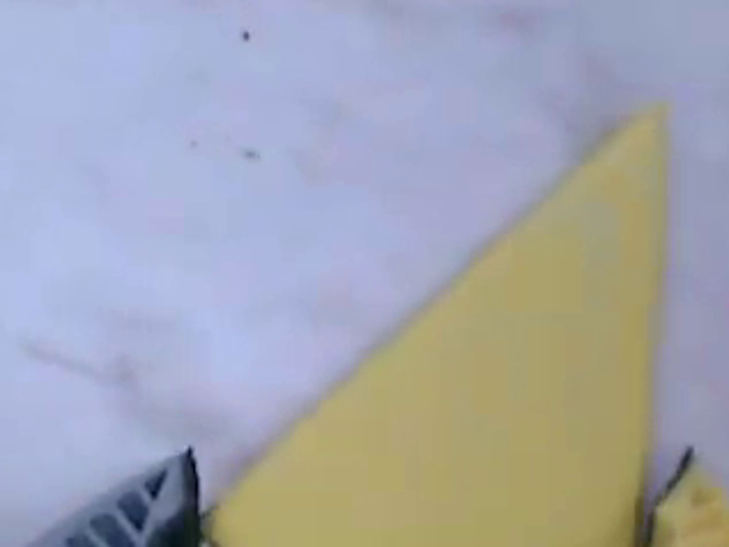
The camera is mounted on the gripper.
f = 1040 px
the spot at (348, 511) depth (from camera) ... 12.2 cm
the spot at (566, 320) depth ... 12.0 cm
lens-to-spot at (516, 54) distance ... 12.3 cm
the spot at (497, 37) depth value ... 12.3 cm
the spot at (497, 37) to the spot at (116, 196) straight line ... 4.9 cm
